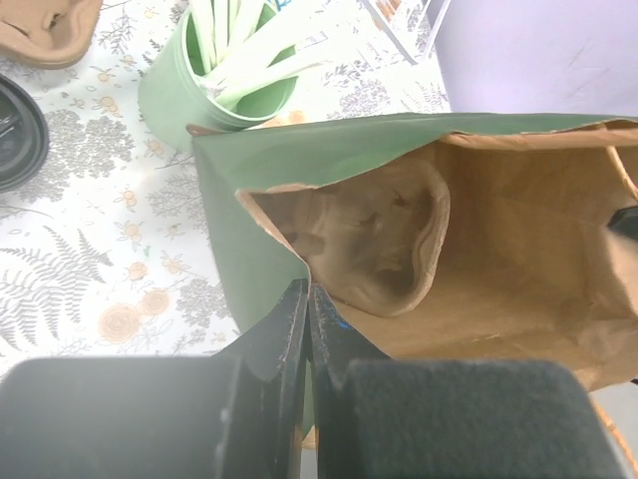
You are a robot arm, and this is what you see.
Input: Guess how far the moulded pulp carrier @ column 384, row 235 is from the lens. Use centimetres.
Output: 32.9
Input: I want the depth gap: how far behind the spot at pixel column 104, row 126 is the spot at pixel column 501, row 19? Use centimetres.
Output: 22.4
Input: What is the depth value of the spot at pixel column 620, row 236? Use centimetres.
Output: 21.3
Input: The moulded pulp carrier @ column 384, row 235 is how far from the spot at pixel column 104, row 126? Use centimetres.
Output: 30.1
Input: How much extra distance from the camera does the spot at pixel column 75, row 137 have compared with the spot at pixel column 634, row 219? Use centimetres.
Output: 18.5
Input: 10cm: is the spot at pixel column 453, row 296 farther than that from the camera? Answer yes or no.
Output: Yes.
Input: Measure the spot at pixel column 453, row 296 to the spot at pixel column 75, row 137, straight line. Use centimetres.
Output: 37.7
